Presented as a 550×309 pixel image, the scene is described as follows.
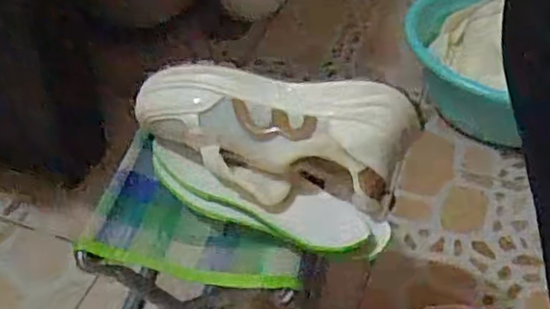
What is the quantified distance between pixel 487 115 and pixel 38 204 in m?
0.62

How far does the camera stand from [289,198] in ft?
1.79

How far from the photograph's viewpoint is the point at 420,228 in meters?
0.82

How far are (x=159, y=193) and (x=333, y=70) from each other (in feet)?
1.86

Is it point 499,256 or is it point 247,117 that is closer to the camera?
point 247,117

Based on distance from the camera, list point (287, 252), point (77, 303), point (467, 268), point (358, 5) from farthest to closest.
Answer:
point (358, 5), point (467, 268), point (77, 303), point (287, 252)

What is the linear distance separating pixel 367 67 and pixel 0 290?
0.67 m

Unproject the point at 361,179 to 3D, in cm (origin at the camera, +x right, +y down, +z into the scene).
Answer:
(7.0, 2.0, 53.4)

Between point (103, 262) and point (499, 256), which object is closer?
point (103, 262)

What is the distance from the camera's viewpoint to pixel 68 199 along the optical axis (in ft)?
2.81

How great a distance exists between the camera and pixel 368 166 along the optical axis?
1.787 ft

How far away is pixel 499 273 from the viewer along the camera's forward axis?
78.3 cm

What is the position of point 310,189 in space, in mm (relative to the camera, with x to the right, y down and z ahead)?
(31, 31, 578)

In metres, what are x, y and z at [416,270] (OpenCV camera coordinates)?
(0.166, 0.137, 0.781)

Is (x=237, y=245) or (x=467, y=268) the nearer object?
(x=237, y=245)

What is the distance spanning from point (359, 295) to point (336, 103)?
0.937 feet

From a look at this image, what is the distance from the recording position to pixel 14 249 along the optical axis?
768 millimetres

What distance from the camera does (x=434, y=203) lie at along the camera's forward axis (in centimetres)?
85.6

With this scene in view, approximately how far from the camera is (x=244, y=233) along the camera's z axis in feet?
1.84

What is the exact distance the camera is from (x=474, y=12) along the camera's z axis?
0.98 meters

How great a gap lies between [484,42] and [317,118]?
483 mm

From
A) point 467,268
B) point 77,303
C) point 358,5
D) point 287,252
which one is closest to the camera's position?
point 287,252

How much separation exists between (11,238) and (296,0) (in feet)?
2.21
